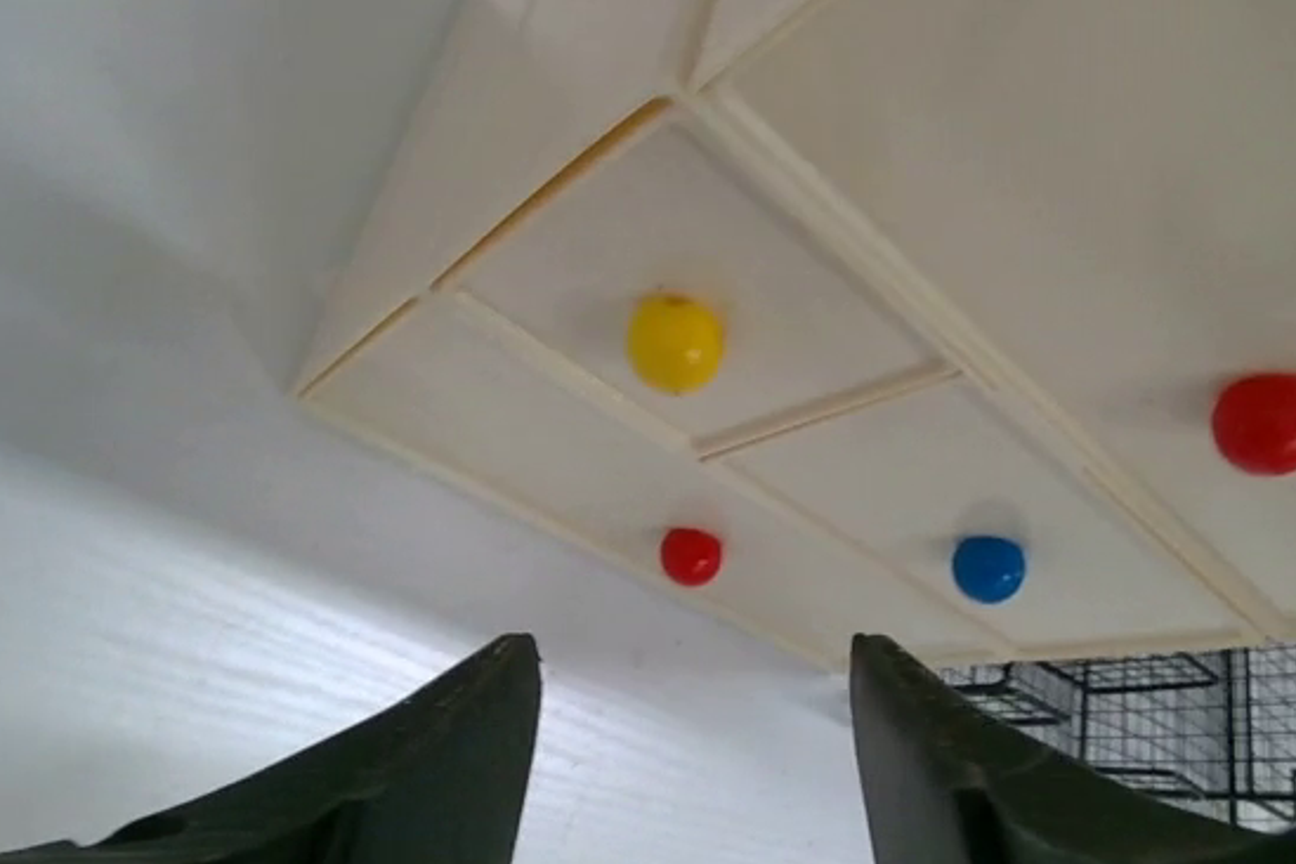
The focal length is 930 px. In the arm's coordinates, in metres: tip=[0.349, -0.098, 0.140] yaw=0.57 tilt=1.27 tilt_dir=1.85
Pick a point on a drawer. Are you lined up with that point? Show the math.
Drawer: at (442, 390)
Where the gripper would land if lowered straight down: (361, 710)
Offset right in the image: about -0.007 m (measured in the arm's xy plane; from this camera angle, the point appears right of the landing spot)
Offset up in the image: about 0.072 m
Image right, in the arm's axes = (cos(yaw), sin(yaw)) = (cos(0.57), sin(0.57)) = (0.842, 0.540)
Image up, in the arm's axes = (-sin(yaw), cos(yaw)) = (-0.540, 0.842)
Move = offset right * image right + offset up * image up = -0.007 * (0.842, 0.540) + 0.072 * (-0.540, 0.842) = (-0.045, 0.057) m
New position = tip + move = (0.349, -0.098) + (-0.045, 0.057) = (0.304, -0.041) m
Length of the move = sqrt((-0.045)^2 + 0.057^2) = 0.073 m
Lined up (within 0.02 m)? 0.073 >= 0.02, so no
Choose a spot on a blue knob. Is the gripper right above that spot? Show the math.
Blue knob: at (987, 563)
Where the gripper would land if lowered straight down: (361, 710)
Offset right in the image: about 0.111 m
Offset up in the image: about 0.036 m
Image right, in the arm's axes = (cos(yaw), sin(yaw)) = (cos(0.57), sin(0.57)) = (0.842, 0.540)
Image up, in the arm's axes = (-sin(yaw), cos(yaw)) = (-0.540, 0.842)
Move = offset right * image right + offset up * image up = 0.111 * (0.842, 0.540) + 0.036 * (-0.540, 0.842) = (0.074, 0.090) m
New position = tip + move = (0.349, -0.098) + (0.074, 0.090) = (0.423, -0.008) m
Length of the move = sqrt(0.074^2 + 0.090^2) = 0.117 m
Lined up (within 0.02 m)? 0.117 >= 0.02, so no
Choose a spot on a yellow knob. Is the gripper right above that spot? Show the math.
Yellow knob: at (673, 331)
Where the gripper would land if lowered straight down: (361, 710)
Offset right in the image: about 0.003 m
Offset up in the image: about 0.061 m
Image right, in the arm's axes = (cos(yaw), sin(yaw)) = (cos(0.57), sin(0.57)) = (0.842, 0.540)
Image up, in the arm's axes = (-sin(yaw), cos(yaw)) = (-0.540, 0.842)
Move = offset right * image right + offset up * image up = 0.003 * (0.842, 0.540) + 0.061 * (-0.540, 0.842) = (-0.030, 0.053) m
New position = tip + move = (0.349, -0.098) + (-0.030, 0.053) = (0.319, -0.045) m
Length of the move = sqrt((-0.030)^2 + 0.053^2) = 0.061 m
Lined up (within 0.02 m)? 0.061 >= 0.02, so no
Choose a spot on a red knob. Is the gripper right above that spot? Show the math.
Red knob: at (1271, 419)
Where the gripper would land if lowered straight down: (361, 710)
Offset right in the image: about 0.074 m
Offset up in the image: about 0.039 m
Image right, in the arm's axes = (cos(yaw), sin(yaw)) = (cos(0.57), sin(0.57)) = (0.842, 0.540)
Image up, in the arm's axes = (-sin(yaw), cos(yaw)) = (-0.540, 0.842)
Move = offset right * image right + offset up * image up = 0.074 * (0.842, 0.540) + 0.039 * (-0.540, 0.842) = (0.041, 0.073) m
New position = tip + move = (0.349, -0.098) + (0.041, 0.073) = (0.390, -0.025) m
Length of the move = sqrt(0.041^2 + 0.073^2) = 0.084 m
Lined up (within 0.02 m)? 0.084 >= 0.02, so no
